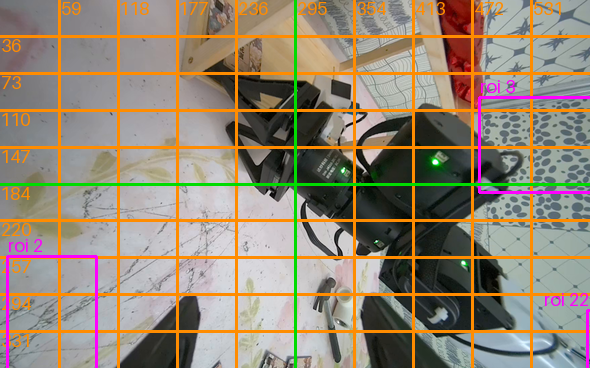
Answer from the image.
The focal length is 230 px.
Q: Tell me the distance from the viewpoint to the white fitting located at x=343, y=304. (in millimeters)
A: 465
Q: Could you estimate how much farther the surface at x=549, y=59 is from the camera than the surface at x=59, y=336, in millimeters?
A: 407
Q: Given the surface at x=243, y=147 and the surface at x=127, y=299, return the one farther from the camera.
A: surface at x=243, y=147
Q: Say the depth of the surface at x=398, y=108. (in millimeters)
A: 811
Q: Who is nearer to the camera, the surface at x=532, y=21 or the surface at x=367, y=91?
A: surface at x=532, y=21
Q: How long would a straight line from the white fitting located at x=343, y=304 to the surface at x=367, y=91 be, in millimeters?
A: 551
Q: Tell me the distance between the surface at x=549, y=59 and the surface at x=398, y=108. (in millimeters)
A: 343
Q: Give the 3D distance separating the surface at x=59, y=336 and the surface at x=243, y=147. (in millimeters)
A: 211
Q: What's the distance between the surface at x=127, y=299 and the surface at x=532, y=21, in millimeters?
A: 784
